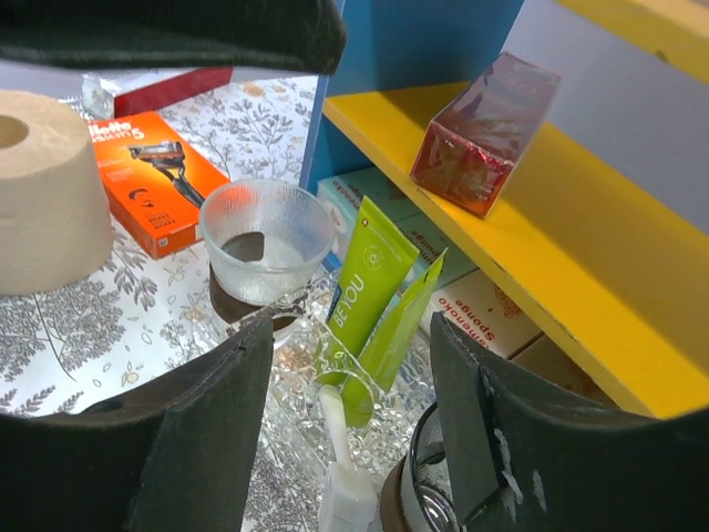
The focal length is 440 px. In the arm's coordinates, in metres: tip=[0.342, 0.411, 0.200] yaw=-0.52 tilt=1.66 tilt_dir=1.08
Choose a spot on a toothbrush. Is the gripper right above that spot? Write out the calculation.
Toothbrush: pixel (340, 495)
Where the gripper would land: (286, 496)
Error right in the picture ≈ 0.005 m
Error up in the picture ≈ -0.045 m
Picture right, in the arm's axes = (cos(yaw), sin(yaw)) = (cos(-0.52), sin(-0.52)) = (0.868, -0.497)
Picture up, in the arm's axes = (-sin(yaw), cos(yaw)) = (0.497, 0.868)
Move = error right * picture right + error up * picture up = 0.005 * (0.868, -0.497) + (-0.045) * (0.497, 0.868) = (-0.018, -0.042) m
Goal = tip + move = (0.342, 0.411) + (-0.018, -0.042) = (0.324, 0.369) m
Length of the move = sqrt((-0.018)^2 + (-0.042)^2) = 0.046 m
Lined up (within 0.02 m)? 0.046 >= 0.02, so no
